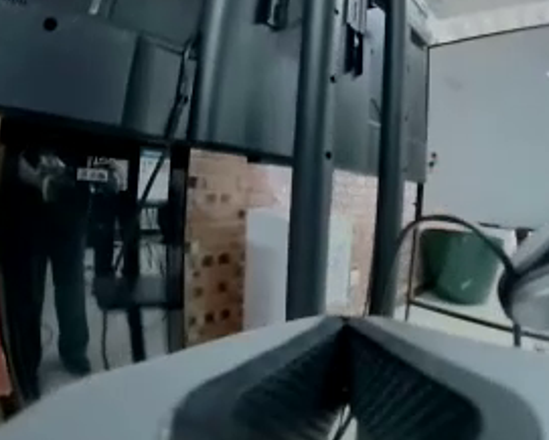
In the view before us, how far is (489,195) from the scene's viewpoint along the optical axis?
105.4 centimetres

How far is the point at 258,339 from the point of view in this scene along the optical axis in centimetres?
10.0

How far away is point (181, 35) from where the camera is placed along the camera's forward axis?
0.311 meters

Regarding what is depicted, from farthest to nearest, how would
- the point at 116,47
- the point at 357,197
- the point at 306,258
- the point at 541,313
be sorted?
1. the point at 357,197
2. the point at 306,258
3. the point at 116,47
4. the point at 541,313

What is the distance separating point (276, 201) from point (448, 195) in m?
0.758

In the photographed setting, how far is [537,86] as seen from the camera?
2.793 feet

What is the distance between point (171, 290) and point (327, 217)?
45.6 centimetres

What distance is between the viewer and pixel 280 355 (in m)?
0.089

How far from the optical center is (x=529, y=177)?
91.8 centimetres

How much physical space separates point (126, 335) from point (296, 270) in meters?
0.462

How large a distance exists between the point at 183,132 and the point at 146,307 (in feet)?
1.472

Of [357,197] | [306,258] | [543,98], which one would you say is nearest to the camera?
[306,258]

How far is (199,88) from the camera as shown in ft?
1.061

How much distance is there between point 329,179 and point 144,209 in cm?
41.6

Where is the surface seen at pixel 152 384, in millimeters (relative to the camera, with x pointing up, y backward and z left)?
(-42, -75, 32)

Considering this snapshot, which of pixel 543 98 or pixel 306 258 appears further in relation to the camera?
pixel 543 98

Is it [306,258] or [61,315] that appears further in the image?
[61,315]

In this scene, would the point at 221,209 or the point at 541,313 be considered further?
the point at 221,209

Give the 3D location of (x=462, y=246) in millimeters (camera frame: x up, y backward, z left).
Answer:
(-241, -2061, -1410)

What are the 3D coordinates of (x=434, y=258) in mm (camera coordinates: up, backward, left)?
(-346, -2278, -1279)

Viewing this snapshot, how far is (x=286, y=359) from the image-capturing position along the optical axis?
3.42 inches

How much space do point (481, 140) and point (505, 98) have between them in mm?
211

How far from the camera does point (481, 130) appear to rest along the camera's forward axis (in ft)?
3.492
